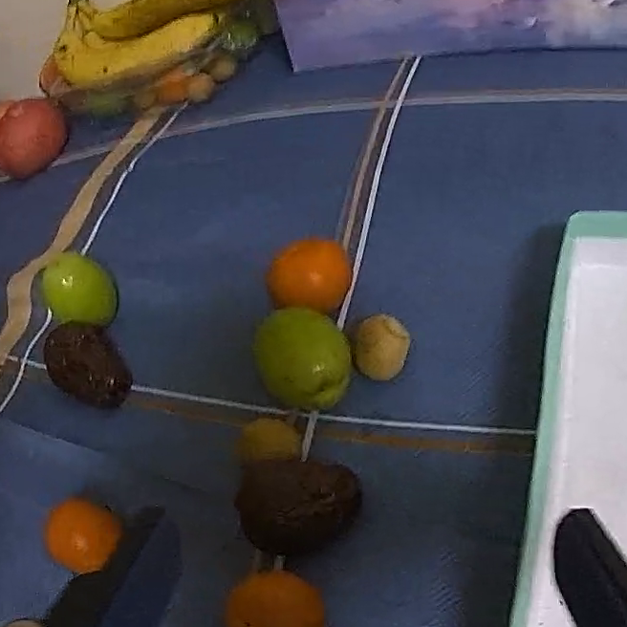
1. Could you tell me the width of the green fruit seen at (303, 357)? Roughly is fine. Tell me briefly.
Close to 4 cm.
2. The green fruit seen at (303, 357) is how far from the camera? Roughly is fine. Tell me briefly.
Its depth is about 23 cm.
